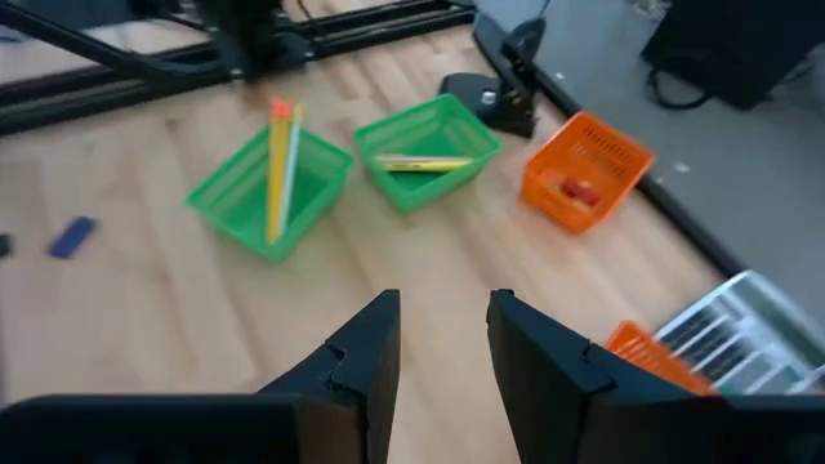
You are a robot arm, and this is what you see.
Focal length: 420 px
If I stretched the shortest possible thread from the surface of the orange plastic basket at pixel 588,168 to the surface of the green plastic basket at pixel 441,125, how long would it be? 4 centimeters
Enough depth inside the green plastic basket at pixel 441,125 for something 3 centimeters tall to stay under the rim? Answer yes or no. yes
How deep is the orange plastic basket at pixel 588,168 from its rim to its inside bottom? 4 centimeters
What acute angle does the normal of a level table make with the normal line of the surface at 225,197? 73 degrees
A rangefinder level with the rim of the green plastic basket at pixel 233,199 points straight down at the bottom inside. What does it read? 5 centimeters
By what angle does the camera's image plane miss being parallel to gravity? 57 degrees
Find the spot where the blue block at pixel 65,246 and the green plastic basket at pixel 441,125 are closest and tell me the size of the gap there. 30 centimeters
